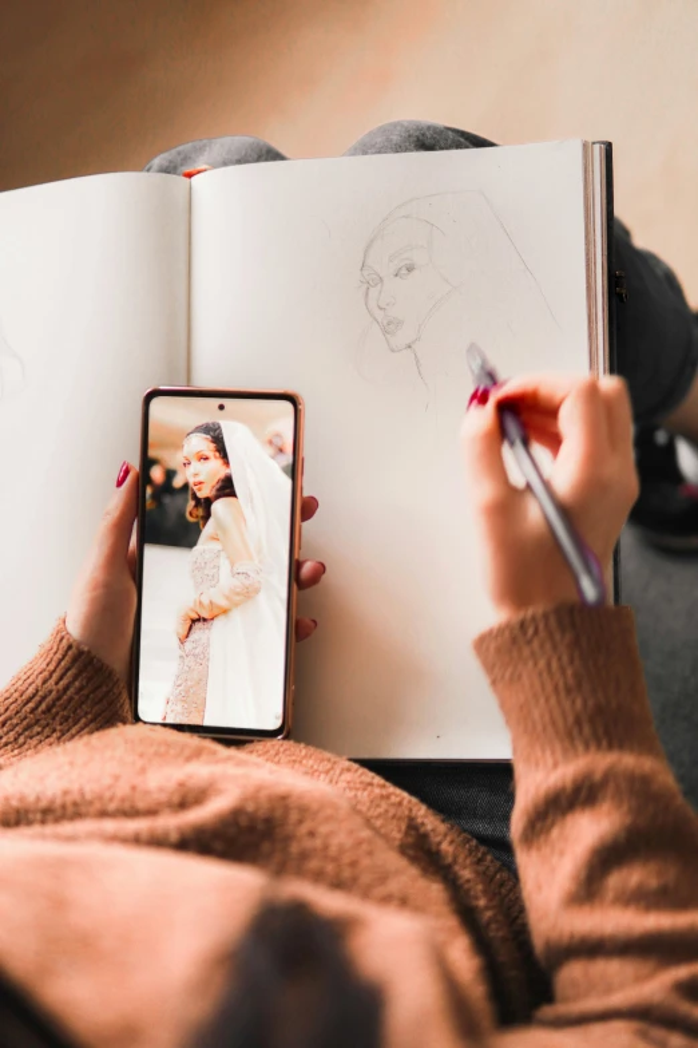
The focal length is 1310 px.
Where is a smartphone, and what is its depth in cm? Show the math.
Pixel: (218, 561)
Opposite edges: (213, 735), (221, 390)
Span in pixels = √((221 - 213)² + (735 - 390)²) = 345 px
Physical span ≈ 15.7 cm
Distance from the camera = focal length × physical span / span in pixels = 1310 × 15.7 / 345 = 59.6 cm
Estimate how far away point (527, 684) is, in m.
0.49
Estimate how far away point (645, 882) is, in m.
0.47
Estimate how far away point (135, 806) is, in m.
0.46
